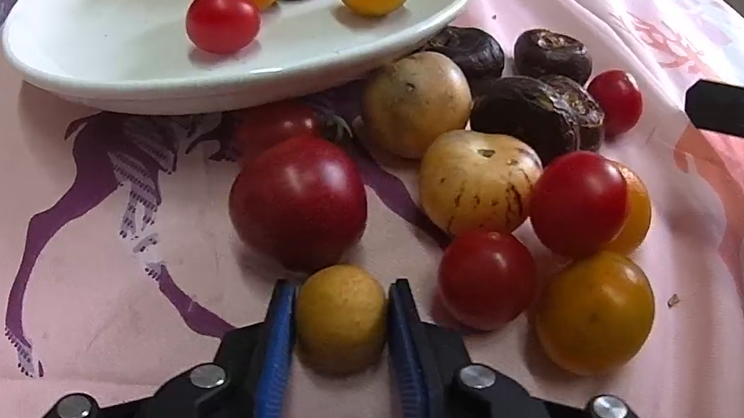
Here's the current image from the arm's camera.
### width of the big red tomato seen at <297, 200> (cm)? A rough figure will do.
4

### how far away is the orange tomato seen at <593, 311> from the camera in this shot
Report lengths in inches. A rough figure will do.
4

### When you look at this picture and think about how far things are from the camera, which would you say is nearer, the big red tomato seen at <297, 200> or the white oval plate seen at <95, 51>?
big red tomato

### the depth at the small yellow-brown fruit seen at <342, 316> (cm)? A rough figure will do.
11

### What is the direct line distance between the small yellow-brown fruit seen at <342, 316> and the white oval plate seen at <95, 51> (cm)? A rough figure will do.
18

